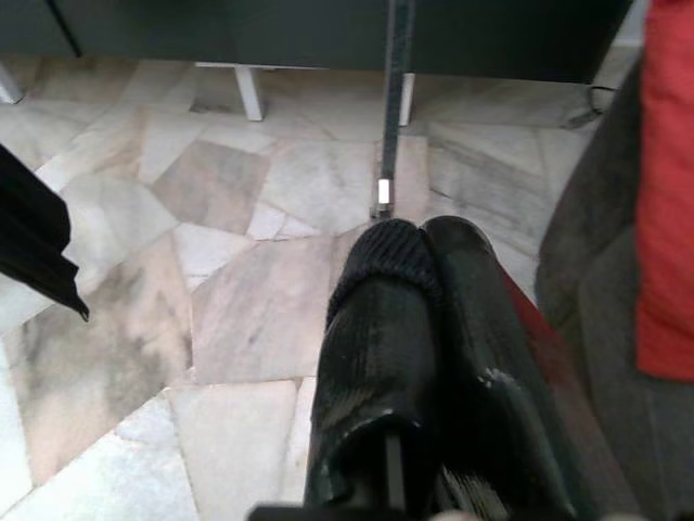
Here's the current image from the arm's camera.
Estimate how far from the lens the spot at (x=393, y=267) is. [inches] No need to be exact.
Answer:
3 in
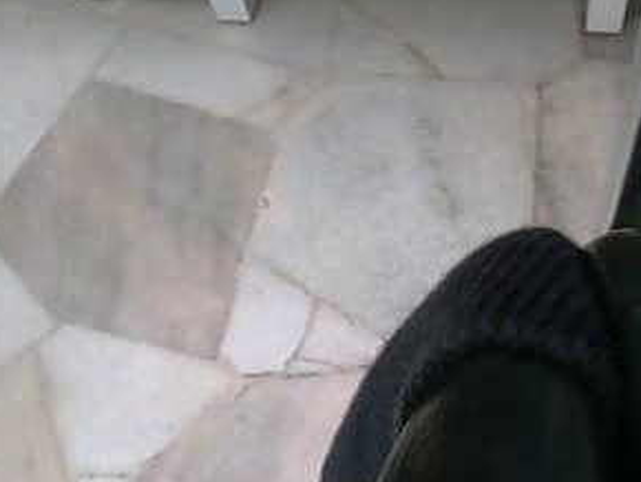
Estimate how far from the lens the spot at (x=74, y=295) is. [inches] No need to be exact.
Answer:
35 in
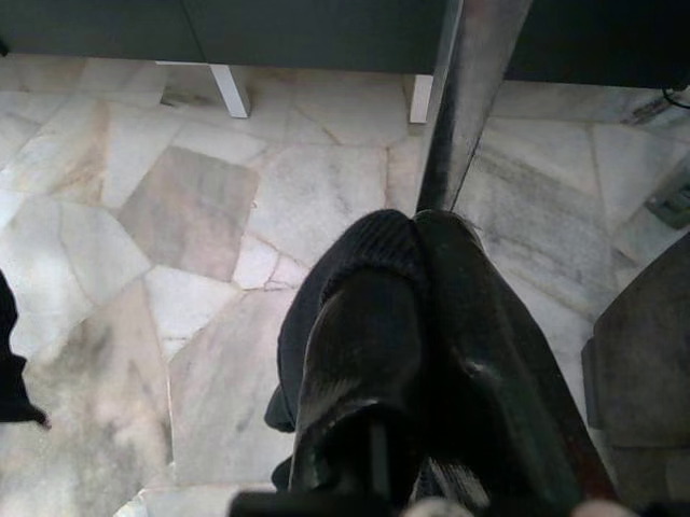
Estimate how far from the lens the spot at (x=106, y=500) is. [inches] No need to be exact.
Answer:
27 in
